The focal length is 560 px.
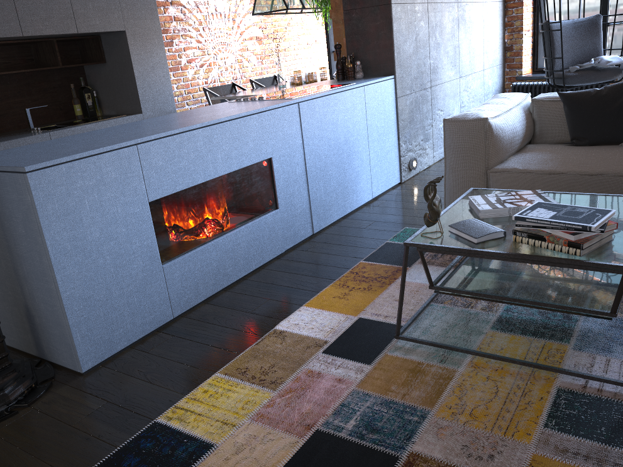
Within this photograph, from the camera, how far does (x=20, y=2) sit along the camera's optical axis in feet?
13.5

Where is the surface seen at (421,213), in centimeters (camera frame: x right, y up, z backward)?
(73, 13, -368)

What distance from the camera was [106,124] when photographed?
482 cm

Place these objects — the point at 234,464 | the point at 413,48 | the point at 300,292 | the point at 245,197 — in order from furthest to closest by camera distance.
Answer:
the point at 413,48
the point at 245,197
the point at 300,292
the point at 234,464

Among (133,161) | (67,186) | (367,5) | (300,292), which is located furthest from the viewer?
(367,5)

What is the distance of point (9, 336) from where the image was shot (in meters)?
2.45

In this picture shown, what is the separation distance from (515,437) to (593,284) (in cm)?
74

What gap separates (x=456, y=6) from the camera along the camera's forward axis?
16.7ft

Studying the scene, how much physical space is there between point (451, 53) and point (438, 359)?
3808mm

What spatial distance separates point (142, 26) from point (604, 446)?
4.87 meters

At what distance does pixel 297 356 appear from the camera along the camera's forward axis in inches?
84.4

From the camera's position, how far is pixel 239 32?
7124 mm

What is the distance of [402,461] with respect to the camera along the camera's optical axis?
1.55 m

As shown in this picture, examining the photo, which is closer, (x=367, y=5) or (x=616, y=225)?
(x=616, y=225)

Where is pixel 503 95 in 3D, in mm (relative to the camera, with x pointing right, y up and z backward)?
(1284, 922, -3734)

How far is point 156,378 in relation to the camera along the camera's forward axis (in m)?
2.12

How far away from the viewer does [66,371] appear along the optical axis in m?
2.24

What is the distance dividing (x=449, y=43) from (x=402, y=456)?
430 centimetres

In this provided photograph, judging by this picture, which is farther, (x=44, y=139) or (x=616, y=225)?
(x=44, y=139)

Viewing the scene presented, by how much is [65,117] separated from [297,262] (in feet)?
11.0

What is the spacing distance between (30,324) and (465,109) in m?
4.51

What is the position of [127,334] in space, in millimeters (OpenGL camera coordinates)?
(-777, -427, -2351)
